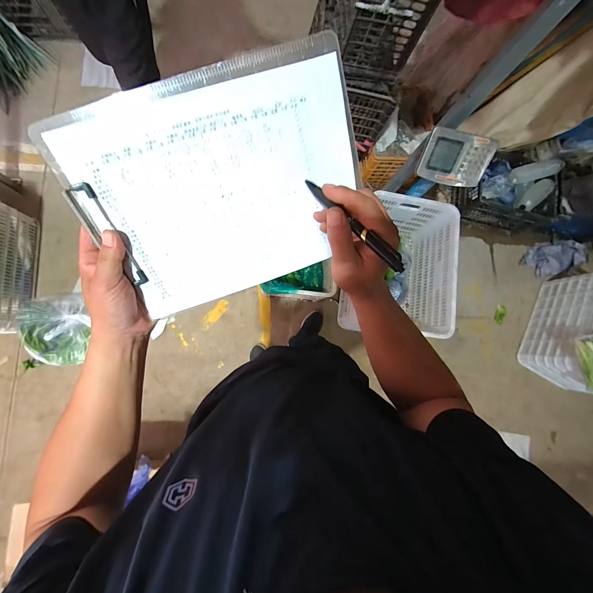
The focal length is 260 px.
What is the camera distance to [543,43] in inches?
45.05

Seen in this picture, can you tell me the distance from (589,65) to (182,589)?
2040 millimetres

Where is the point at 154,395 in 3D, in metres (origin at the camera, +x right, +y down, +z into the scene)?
(-0.744, 0.519, 1.374)

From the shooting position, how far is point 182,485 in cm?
22.6

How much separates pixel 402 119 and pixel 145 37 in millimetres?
1306

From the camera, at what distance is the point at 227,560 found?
0.538 feet

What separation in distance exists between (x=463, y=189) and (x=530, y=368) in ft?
3.825

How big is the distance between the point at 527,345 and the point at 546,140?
1240mm

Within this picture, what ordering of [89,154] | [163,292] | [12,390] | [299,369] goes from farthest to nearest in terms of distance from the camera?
[12,390] → [299,369] → [163,292] → [89,154]

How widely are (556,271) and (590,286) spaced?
1.029 feet

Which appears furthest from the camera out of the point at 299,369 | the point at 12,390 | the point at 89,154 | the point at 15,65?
the point at 15,65

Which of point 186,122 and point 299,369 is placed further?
point 299,369

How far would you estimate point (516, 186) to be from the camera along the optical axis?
159.1 centimetres

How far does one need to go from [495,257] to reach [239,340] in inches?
68.23

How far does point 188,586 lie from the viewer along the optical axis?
6.17 inches

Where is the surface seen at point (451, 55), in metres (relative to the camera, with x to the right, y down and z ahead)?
(0.825, -1.281, 1.397)

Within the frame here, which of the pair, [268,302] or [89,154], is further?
[268,302]

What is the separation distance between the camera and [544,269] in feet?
5.865

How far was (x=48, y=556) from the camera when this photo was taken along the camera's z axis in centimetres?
20.6

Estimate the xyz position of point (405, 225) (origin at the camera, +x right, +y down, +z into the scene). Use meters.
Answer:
(0.604, -0.396, 1.458)

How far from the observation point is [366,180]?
64.40 inches

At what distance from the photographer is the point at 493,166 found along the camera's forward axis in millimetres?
1612

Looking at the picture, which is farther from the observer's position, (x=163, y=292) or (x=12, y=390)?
(x=12, y=390)
